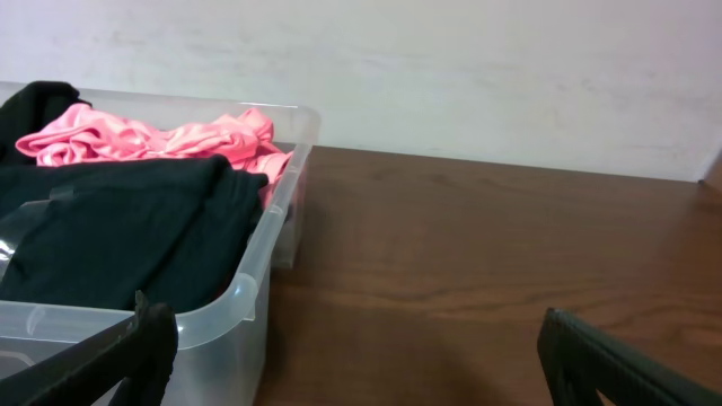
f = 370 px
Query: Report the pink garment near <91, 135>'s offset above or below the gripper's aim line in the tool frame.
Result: Around 0.5 centimeters up, I think.
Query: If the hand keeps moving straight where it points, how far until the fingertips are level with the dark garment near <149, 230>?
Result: 10.0 centimeters or so.
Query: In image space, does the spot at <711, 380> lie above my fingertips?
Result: No.
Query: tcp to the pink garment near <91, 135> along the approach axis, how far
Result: Approximately 18.5 centimeters.
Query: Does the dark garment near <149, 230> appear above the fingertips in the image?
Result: Yes.
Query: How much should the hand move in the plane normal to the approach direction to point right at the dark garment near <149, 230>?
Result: The gripper should go 11.3 centimeters left and 2.5 centimeters down.
